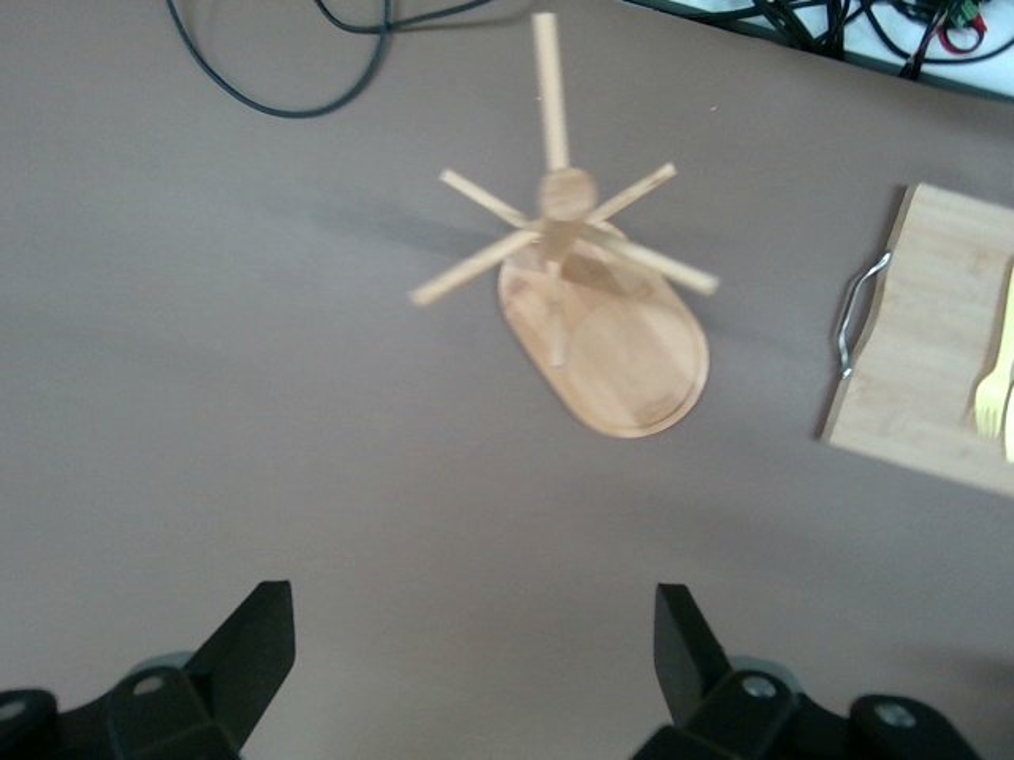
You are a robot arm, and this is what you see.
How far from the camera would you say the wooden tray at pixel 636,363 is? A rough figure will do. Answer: 56 cm.
